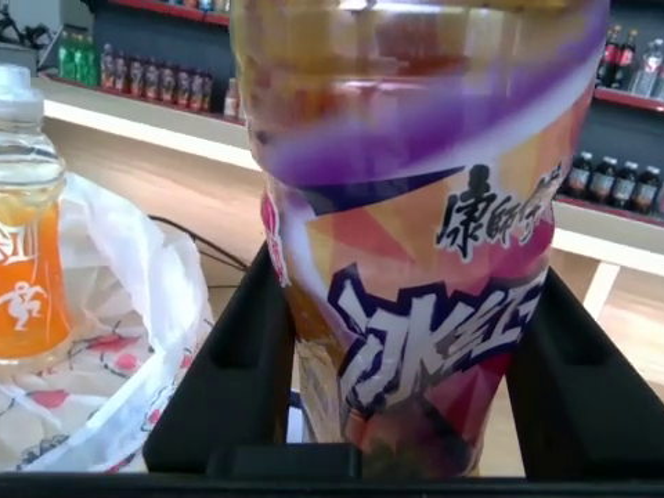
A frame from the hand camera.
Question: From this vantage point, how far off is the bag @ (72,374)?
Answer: The z-distance from the camera to the bag @ (72,374) is 373 mm.

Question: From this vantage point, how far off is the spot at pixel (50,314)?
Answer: The z-distance from the camera to the spot at pixel (50,314) is 367 mm.

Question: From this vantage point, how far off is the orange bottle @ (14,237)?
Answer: The z-distance from the camera to the orange bottle @ (14,237) is 328 mm.

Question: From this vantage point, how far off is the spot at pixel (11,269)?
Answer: The z-distance from the camera to the spot at pixel (11,269) is 336 mm.

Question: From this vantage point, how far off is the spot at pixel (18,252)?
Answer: The z-distance from the camera to the spot at pixel (18,252) is 333 mm.

